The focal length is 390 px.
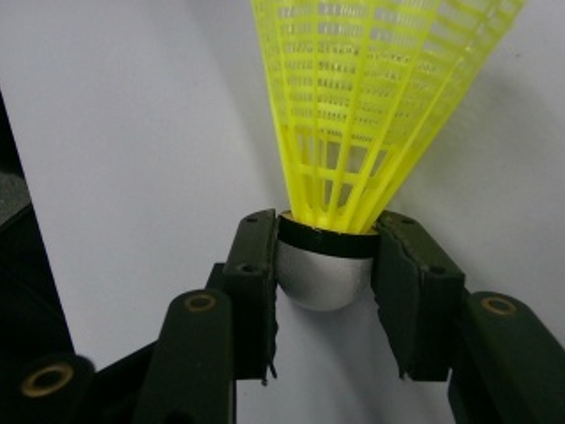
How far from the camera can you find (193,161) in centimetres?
13.5

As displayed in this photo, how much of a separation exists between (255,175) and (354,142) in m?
0.061

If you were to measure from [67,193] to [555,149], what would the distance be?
0.536 feet

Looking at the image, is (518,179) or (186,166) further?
(186,166)

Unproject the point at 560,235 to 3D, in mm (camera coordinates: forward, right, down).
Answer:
(104, 76, 7)

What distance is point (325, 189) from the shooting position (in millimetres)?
82

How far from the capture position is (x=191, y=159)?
136 mm

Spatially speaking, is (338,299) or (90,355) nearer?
(338,299)

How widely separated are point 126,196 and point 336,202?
0.298ft

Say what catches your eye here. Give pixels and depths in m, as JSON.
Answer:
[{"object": "yellow plastic shuttlecock", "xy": [364, 115], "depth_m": 0.070}]

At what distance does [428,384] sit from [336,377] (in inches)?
0.99

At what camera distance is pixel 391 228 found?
0.084 meters

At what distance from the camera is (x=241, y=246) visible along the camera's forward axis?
7.7cm

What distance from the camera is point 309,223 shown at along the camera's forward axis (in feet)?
0.265

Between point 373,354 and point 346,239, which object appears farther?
point 373,354

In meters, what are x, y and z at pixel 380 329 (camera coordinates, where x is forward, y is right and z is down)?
(0.110, 0.028, 0.034)

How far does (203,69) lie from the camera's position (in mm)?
141

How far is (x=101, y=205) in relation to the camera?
0.461ft
